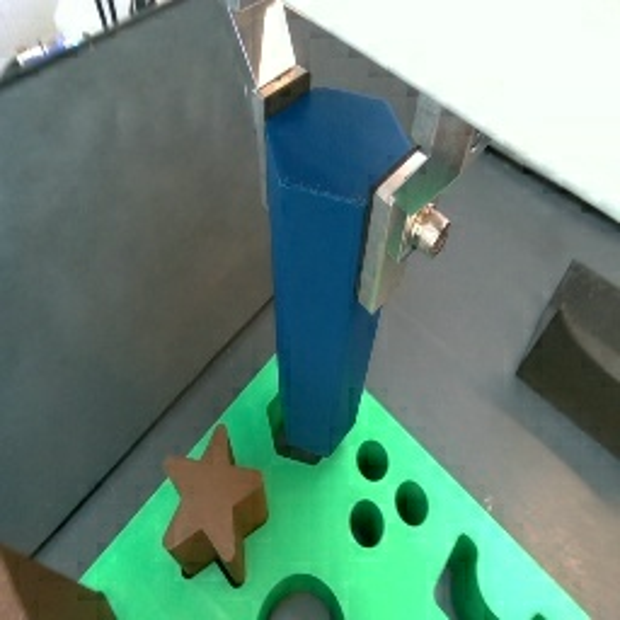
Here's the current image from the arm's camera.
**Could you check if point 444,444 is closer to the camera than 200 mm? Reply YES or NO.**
NO

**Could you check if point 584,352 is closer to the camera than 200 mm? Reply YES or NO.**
NO

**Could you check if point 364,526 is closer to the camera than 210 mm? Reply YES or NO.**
NO

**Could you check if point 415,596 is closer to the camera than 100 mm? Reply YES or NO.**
NO

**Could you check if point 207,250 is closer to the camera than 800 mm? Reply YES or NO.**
YES

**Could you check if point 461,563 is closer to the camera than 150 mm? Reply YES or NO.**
NO

